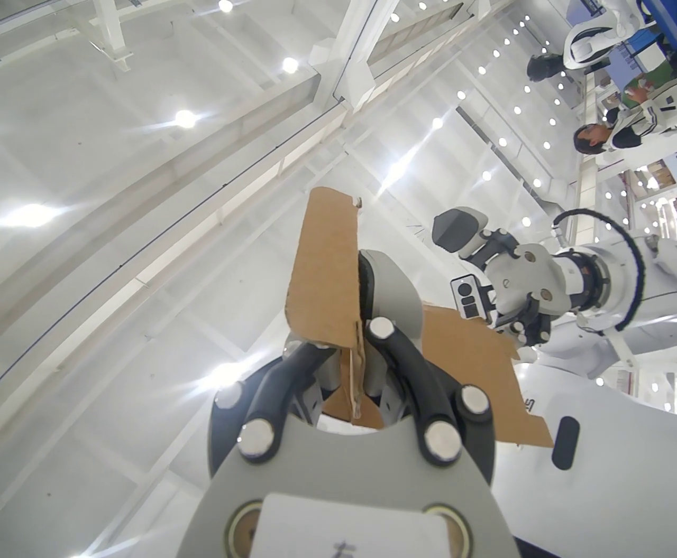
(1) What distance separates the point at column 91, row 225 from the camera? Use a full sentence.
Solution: The point at column 91, row 225 appears at a camera distance of 2.94 meters.
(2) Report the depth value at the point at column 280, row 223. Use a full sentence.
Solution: Measured from the camera, the point at column 280, row 223 is 4.18 meters away.
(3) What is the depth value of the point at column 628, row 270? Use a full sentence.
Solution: The distance between the lens and the point at column 628, row 270 is 0.23 meters.
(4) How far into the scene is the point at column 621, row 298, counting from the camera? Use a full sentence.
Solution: Looking through the camera, the point at column 621, row 298 is about 0.23 meters away.
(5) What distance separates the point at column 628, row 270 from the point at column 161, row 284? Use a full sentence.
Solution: The segment joining the point at column 628, row 270 and the point at column 161, row 284 has a length of 4.32 meters.
